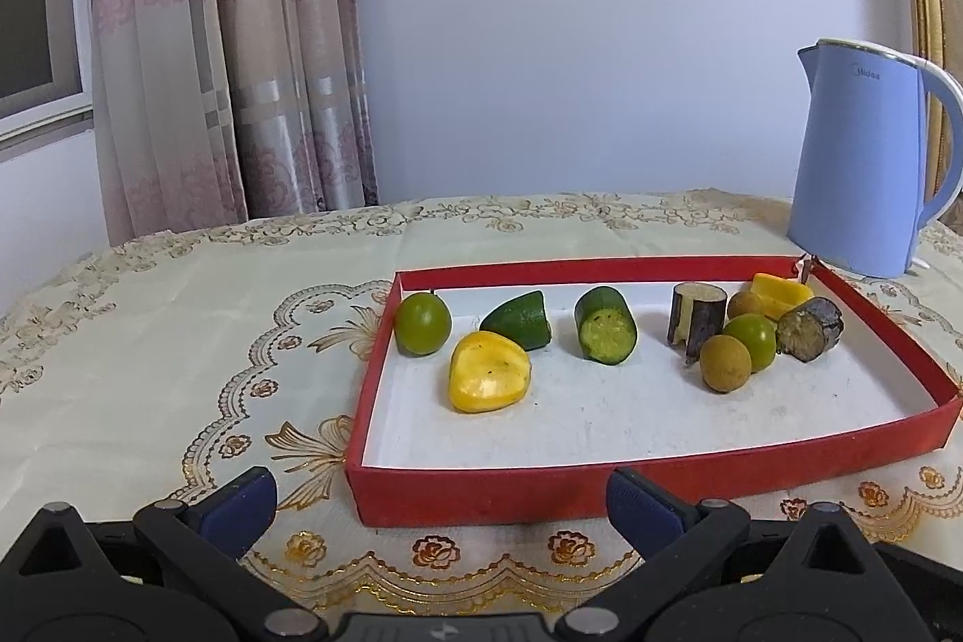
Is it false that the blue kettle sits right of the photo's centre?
No
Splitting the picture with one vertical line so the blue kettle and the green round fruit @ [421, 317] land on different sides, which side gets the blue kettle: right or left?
Right
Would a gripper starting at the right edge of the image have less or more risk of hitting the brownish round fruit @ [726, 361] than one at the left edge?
More
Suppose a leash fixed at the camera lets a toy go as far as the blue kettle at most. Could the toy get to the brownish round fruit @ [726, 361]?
Yes
